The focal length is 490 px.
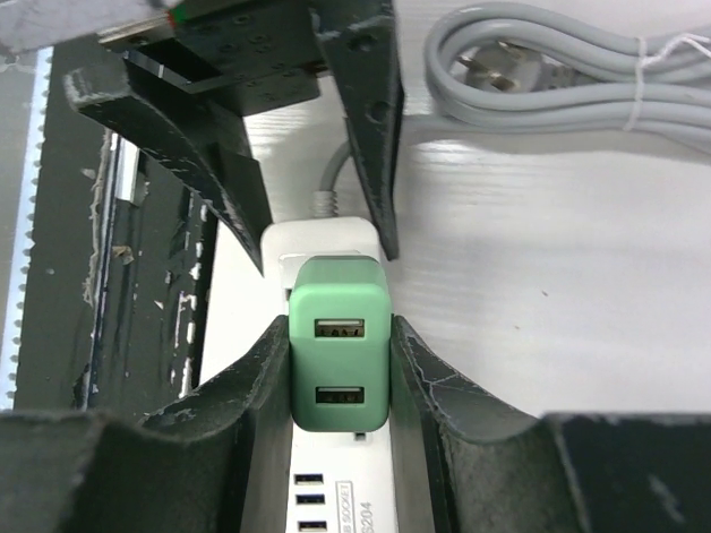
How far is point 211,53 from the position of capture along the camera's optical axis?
15.0 cm

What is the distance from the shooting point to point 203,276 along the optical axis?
10.59 inches

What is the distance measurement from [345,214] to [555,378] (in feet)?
0.42

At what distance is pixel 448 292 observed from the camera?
0.793 ft

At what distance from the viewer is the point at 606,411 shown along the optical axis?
225 mm

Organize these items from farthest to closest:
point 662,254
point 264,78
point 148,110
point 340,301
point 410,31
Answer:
point 410,31 → point 662,254 → point 264,78 → point 148,110 → point 340,301

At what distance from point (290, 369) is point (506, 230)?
0.15m

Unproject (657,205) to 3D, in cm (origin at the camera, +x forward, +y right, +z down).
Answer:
(22.5, 13.8, -2.8)

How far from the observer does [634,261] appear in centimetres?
22.5

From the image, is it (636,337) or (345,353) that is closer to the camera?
(345,353)

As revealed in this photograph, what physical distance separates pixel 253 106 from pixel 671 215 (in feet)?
0.64

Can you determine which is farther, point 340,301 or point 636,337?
point 636,337

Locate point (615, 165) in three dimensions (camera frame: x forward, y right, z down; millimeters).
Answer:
(229, 121, -47)

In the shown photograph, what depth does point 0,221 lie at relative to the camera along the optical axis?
11.66 inches

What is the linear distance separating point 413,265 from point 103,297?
179 millimetres

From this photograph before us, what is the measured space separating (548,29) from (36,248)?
0.30 meters

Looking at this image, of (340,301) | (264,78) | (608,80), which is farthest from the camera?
(608,80)

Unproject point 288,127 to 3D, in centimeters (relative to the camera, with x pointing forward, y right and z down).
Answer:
(26.3, -3.6, -7.5)

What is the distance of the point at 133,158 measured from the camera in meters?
0.28

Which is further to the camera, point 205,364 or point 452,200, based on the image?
point 205,364

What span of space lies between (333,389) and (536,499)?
0.09 metres

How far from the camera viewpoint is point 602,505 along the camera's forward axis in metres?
0.03

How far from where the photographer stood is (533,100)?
0.20m
